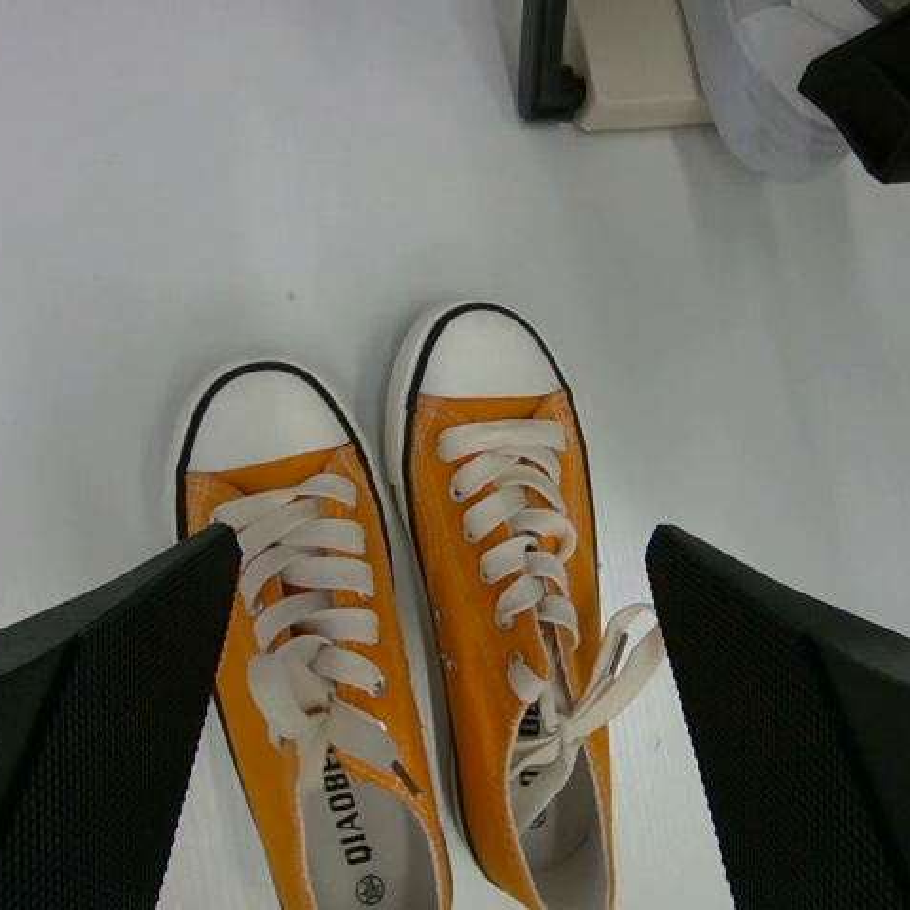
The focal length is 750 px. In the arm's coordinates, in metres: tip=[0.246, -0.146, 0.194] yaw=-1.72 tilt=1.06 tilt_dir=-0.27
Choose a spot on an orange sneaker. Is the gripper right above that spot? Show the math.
Orange sneaker: at (442, 569)
Spot straight below the gripper: (373, 566)
Offset right in the image ≈ 0.029 m
Offset up in the image ≈ -0.001 m
Image right, in the arm's axes = (cos(yaw), sin(yaw)) = (cos(-1.72), sin(-1.72)) = (-0.149, -0.989)
Image up, in the arm's axes = (-sin(yaw), cos(yaw)) = (0.989, -0.149)
Move = offset right × image right + offset up × image up = 0.029 × (-0.149, -0.989) + (-0.001) × (0.989, -0.149) = (-0.005, -0.029) m
Goal = tip + move = (0.246, -0.146) + (-0.005, -0.029) = (0.241, -0.175) m
Distance to move = √((-0.005)² + (-0.029)²) = 0.029 m
Lined up (within 0.02 m)? 0.029 ≥ 0.02, so no
